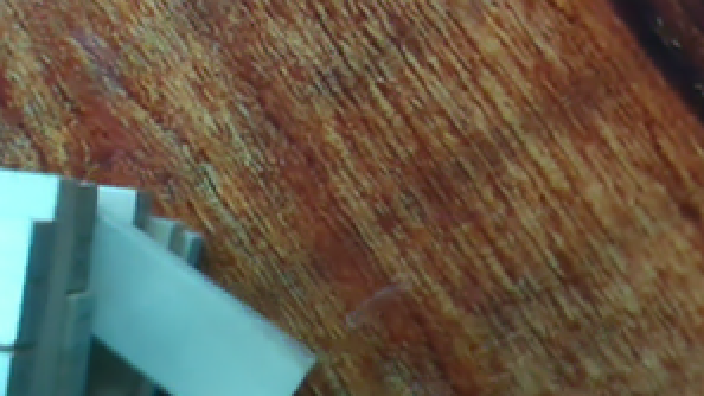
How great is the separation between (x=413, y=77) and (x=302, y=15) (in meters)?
0.038

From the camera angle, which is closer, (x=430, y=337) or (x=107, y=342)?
(x=107, y=342)

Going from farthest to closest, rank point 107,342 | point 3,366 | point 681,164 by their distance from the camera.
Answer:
point 681,164 → point 107,342 → point 3,366

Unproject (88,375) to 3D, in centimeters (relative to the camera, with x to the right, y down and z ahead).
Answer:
(-6.4, 4.3, 25.9)

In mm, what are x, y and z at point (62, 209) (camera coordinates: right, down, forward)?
(-62, 3, 228)

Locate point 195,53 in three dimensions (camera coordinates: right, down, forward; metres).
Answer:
(-0.046, -0.043, 0.315)

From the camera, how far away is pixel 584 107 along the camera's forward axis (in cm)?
30.7

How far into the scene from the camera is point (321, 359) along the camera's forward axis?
12.19 inches

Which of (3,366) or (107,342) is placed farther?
(107,342)

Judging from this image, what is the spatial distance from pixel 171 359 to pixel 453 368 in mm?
90

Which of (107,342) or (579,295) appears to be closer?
(107,342)

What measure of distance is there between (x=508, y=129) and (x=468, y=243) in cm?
3.5

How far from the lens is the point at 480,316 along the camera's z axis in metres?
0.307

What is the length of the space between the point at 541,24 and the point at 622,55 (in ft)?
0.080

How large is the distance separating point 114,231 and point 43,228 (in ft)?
0.126

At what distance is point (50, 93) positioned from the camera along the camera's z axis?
0.317 meters

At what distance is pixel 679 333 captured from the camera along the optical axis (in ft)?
0.995

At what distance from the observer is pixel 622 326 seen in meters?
0.304

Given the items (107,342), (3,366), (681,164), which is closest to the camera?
(3,366)

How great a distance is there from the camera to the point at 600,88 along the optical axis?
0.307 m

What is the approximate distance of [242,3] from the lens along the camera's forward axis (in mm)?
314

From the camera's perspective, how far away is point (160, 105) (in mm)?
315

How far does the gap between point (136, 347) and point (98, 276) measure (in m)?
0.019
